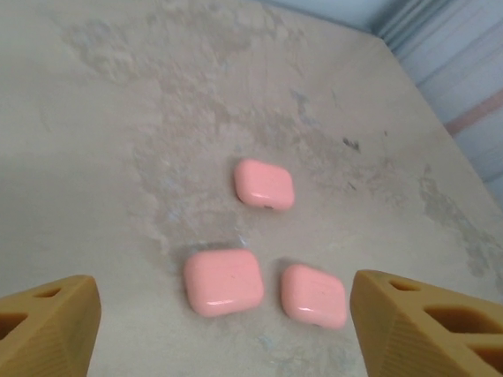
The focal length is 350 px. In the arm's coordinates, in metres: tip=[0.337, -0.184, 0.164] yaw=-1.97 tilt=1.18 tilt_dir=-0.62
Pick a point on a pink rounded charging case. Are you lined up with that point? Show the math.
Pink rounded charging case: pixel (221, 279)
Spot straight below the gripper: (100, 362)
Error right in the image ~ 0.068 m
Error up in the image ~ 0.053 m
Image right, in the arm's axes = (cos(yaw), sin(yaw)) = (cos(-1.97), sin(-1.97)) = (-0.389, -0.921)
Image up, in the arm's axes = (-sin(yaw), cos(yaw)) = (0.921, -0.389)
Move = error right * image right + error up * image up = 0.068 * (-0.389, -0.921) + 0.053 * (0.921, -0.389) = (0.022, -0.083) m
New position = tip + move = (0.337, -0.184) + (0.022, -0.083) = (0.359, -0.267) m
Length of the move = sqrt(0.022**2 + (-0.083)**2) = 0.086 m
Lined up (within 0.02 m)? 0.086 >= 0.02, so no
